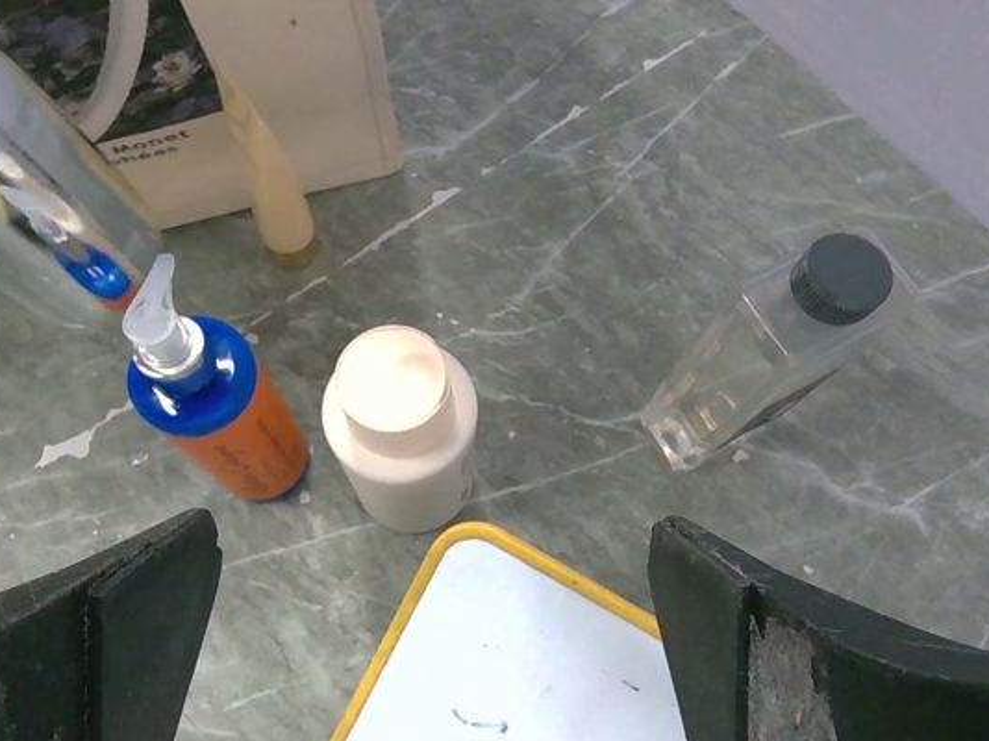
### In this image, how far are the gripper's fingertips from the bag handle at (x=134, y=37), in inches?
Approx. 12.1 in.

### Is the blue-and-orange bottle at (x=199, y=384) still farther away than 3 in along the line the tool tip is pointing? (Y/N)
Y.

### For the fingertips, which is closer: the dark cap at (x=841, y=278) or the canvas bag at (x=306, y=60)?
The dark cap.

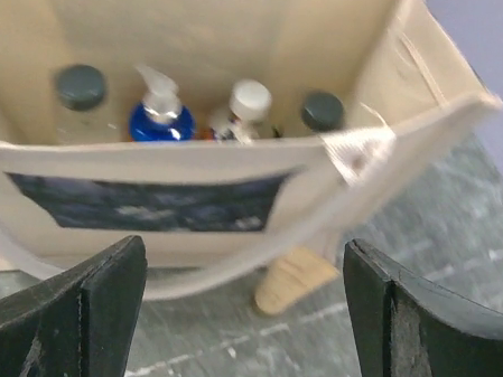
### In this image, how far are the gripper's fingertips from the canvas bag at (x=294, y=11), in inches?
Approx. 9.3 in.

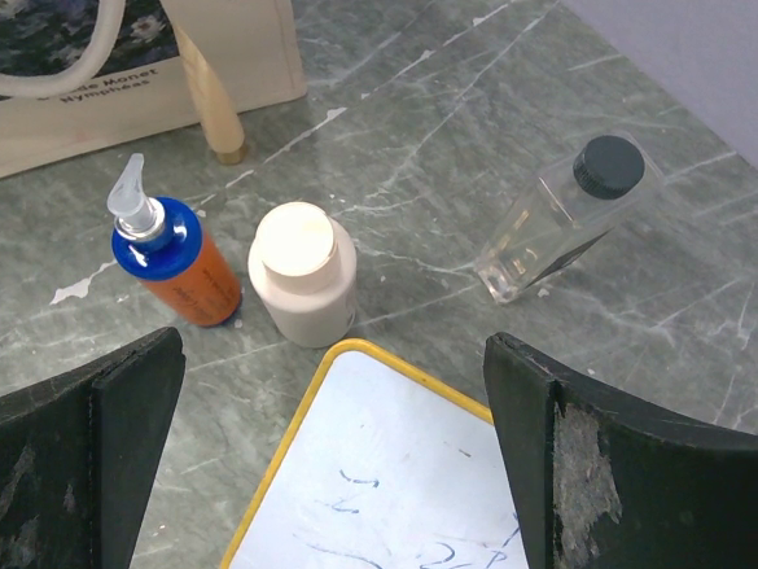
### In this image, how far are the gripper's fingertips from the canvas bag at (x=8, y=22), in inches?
Approx. 14.1 in.

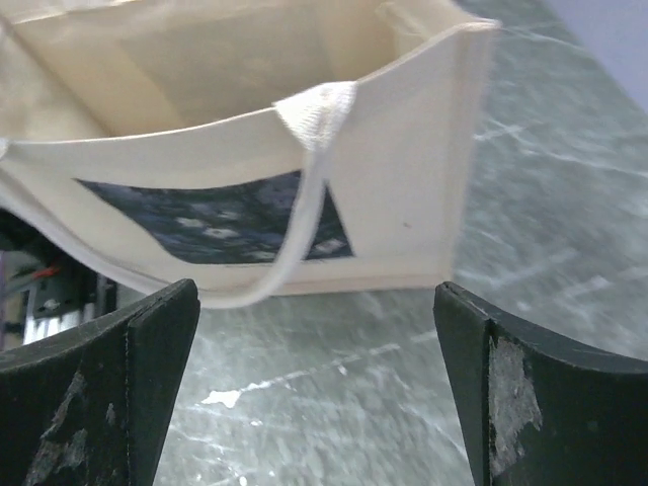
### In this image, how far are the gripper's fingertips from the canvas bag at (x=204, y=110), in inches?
Approx. 12.0 in.

